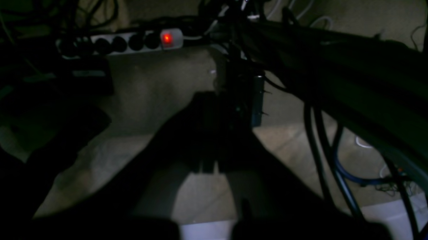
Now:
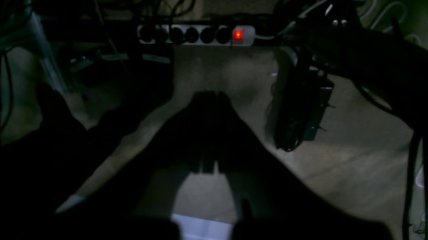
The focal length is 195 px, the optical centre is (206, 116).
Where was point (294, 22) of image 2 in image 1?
[216, 20]
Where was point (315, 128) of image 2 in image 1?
[260, 114]
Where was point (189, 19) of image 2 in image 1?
[116, 28]
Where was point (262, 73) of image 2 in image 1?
[202, 72]
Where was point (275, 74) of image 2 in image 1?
[214, 71]
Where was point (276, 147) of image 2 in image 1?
hidden
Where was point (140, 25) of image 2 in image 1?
[58, 40]
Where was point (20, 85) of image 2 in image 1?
out of view
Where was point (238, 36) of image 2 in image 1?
[167, 40]
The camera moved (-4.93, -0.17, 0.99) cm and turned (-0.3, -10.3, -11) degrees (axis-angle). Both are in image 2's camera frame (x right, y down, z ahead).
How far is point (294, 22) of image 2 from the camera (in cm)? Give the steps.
In image 1: (216, 20)
Lens distortion: small
With the camera's turn undone = (216, 20) rotated by (0.3, 10.3, 11) degrees = (271, 23)
Parallax in x = 271 - 294 = -23 px
Pixels from centre = 271 - 206 = 65 px
Depth = (focal length · move right - pixels from centre · move ahead) / parallax = (195 · (-4.93) - 65 · 0.99) / (-23) = (-961.35 - 64.35) / (-23) = -1025.7 / (-23) = 44.6 cm
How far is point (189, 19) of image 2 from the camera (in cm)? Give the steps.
In image 1: (116, 28)
Lens distortion: small
With the camera's turn undone = (116, 28) rotated by (0.3, 10.3, 11) degrees = (172, 20)
Parallax in x = 172 - 189 = -17 px
Pixels from centre = 172 - 206 = -34 px
Depth = (focal length · move right - pixels from centre · move ahead) / parallax = (195 · (-4.93) - (-34) · 0.99) / (-17) = (-961.35 - (-33.66)) / (-17) = -927.69 / (-17) = 54.6 cm
